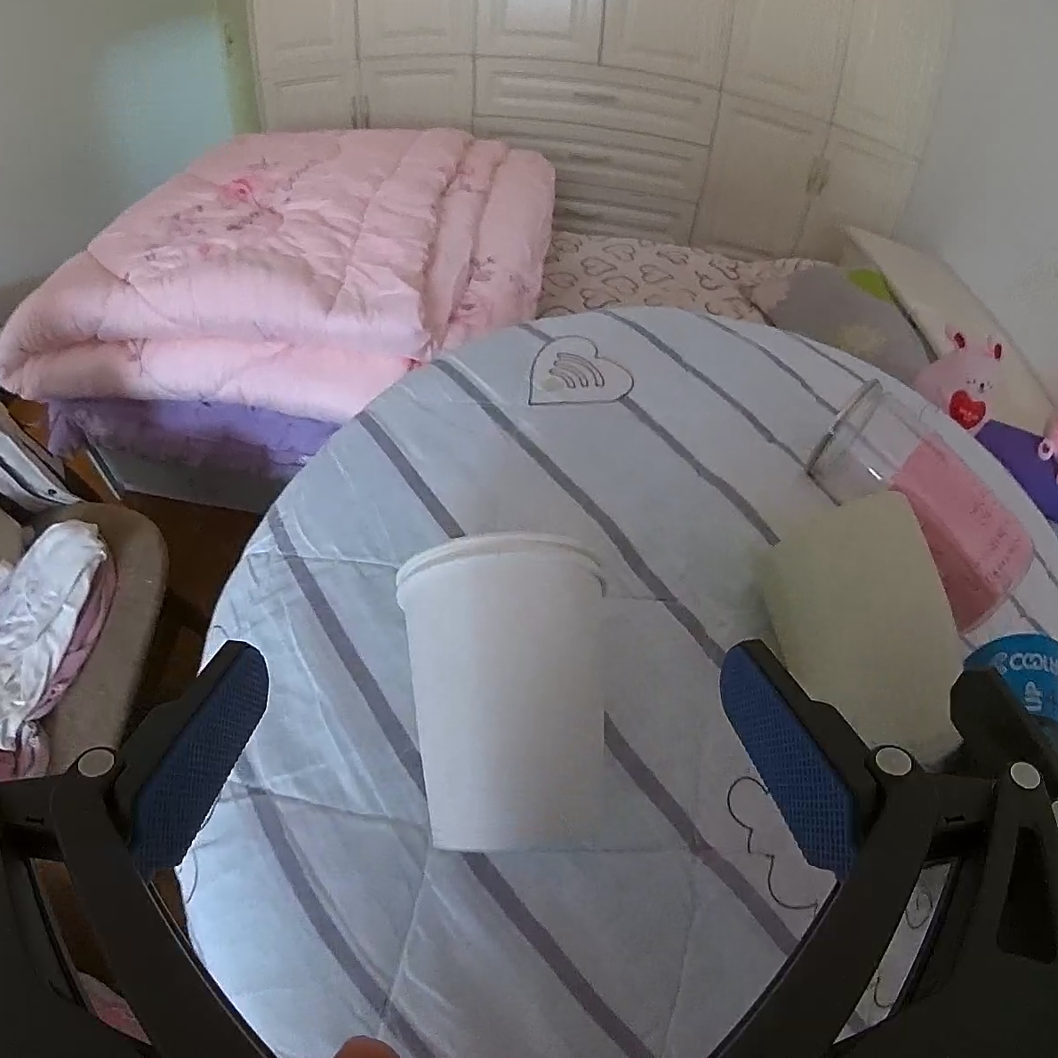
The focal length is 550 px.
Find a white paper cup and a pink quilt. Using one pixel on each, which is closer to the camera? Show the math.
White paper cup: pixel (511, 693), depth ≈ 14.3 cm
Pink quilt: pixel (290, 267), depth ≈ 69.9 cm
Comparison: 14.3 < 69.9
Closer: white paper cup
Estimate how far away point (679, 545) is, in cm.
24.1
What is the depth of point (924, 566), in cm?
15.6
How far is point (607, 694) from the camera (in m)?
0.197
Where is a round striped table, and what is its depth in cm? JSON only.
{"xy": [637, 454], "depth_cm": 27.4}
